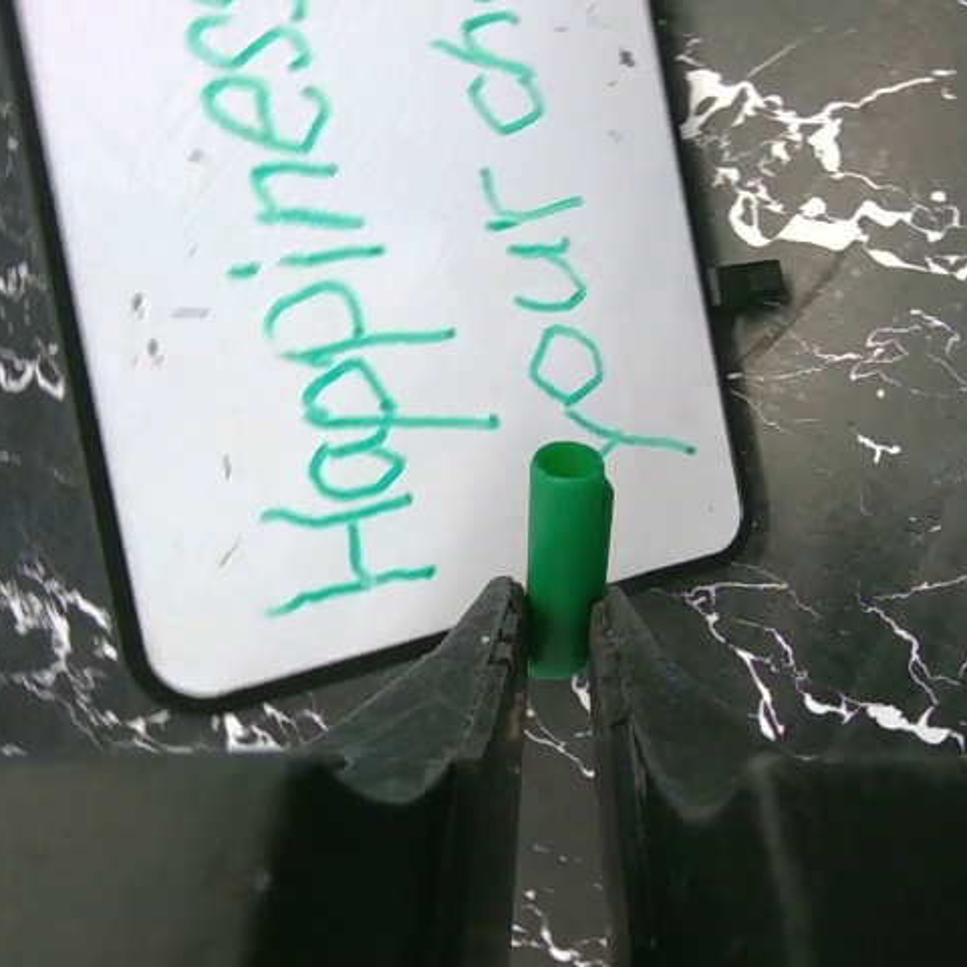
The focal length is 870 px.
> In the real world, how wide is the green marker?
0.5 in
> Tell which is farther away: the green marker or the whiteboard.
the whiteboard
